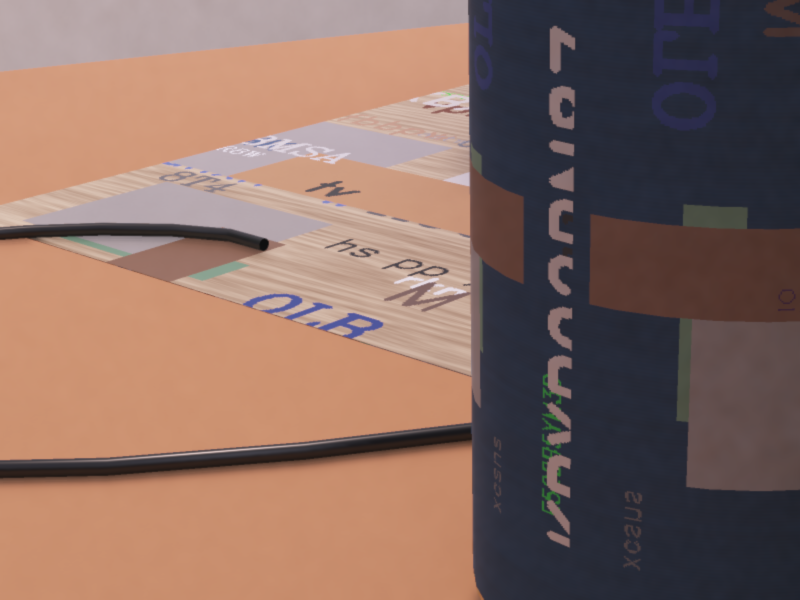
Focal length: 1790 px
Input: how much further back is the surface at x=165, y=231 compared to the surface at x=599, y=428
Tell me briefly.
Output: The surface at x=165, y=231 is farther by 22.5 cm.
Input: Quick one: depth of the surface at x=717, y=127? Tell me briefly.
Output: Close to 21.4 cm.
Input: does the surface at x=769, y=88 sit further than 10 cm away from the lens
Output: Yes.
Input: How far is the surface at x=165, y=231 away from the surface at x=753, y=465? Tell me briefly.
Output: About 25.6 cm.
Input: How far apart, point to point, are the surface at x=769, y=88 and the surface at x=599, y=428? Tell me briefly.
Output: approx 5.0 cm
